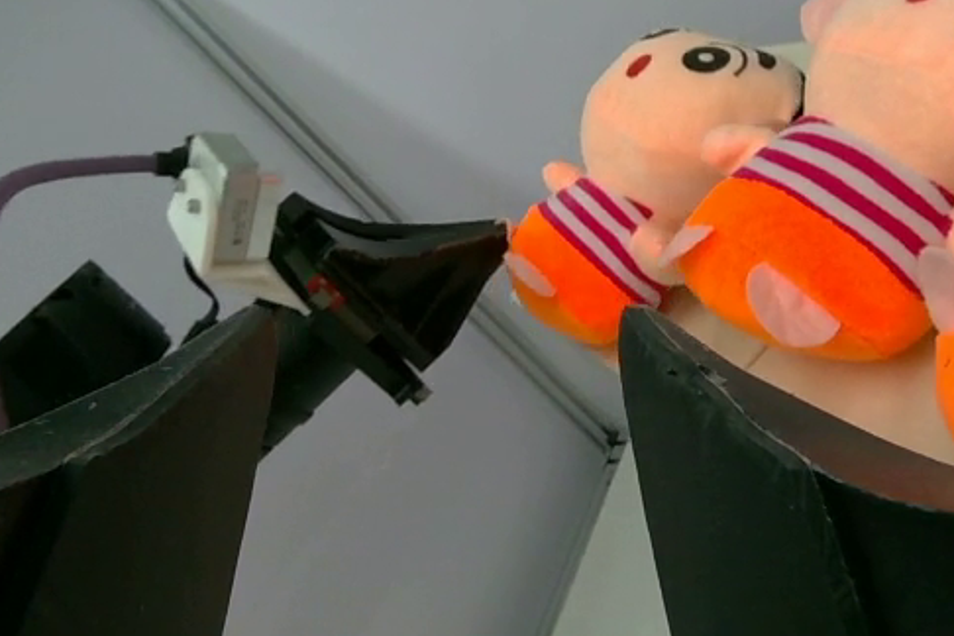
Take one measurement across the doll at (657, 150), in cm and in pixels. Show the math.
Physical size ≈ 15.2 cm
Endpoints: (538, 316), (734, 44)
Size in the image = √((734 − 538)² + (316 − 44)²) = 335 px
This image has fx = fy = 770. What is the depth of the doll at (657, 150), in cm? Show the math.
Depth = focal length × physical size / size in the image = 770 × 15.2 / 335 = 34.9 cm
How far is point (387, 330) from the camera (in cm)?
35.5
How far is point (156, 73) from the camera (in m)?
0.847
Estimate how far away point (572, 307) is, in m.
0.355
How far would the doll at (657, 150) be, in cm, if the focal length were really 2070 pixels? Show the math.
Depth = focal length × physical size / size in the image = 2070 × 15.2 / 335 = 93.9 cm
